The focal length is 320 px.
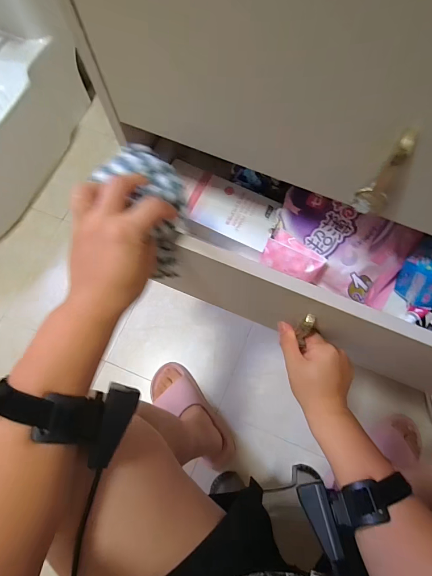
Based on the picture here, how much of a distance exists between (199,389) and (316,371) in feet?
1.448

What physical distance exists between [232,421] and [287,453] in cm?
14.3

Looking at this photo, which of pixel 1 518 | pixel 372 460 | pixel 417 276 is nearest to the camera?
pixel 1 518

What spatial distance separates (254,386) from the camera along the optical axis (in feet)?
2.494

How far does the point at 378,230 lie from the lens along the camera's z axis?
15.94 inches

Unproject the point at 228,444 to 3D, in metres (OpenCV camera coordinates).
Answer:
(0.029, 0.354, 0.696)

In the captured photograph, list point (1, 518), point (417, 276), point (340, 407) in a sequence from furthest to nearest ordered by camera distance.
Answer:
point (417, 276), point (340, 407), point (1, 518)

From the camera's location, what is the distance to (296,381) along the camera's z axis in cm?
36.5

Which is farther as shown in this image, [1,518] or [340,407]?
[340,407]

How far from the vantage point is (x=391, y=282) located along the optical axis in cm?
44.3

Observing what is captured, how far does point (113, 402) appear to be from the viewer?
283 mm

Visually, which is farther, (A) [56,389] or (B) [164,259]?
(B) [164,259]

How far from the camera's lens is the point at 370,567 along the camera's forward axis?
10.91 inches

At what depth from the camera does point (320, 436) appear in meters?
0.339

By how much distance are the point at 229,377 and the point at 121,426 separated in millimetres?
512

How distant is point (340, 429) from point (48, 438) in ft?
0.925

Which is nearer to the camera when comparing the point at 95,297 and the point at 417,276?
the point at 95,297

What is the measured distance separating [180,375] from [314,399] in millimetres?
443

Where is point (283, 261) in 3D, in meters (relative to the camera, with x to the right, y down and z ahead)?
(0.087, -0.033, 0.407)

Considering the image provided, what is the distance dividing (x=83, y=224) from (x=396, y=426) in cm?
74.9

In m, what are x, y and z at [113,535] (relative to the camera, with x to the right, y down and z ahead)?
(-0.095, 0.231, 0.287)

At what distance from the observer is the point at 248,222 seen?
449mm

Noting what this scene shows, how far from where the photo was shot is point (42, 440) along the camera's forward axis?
0.764 ft
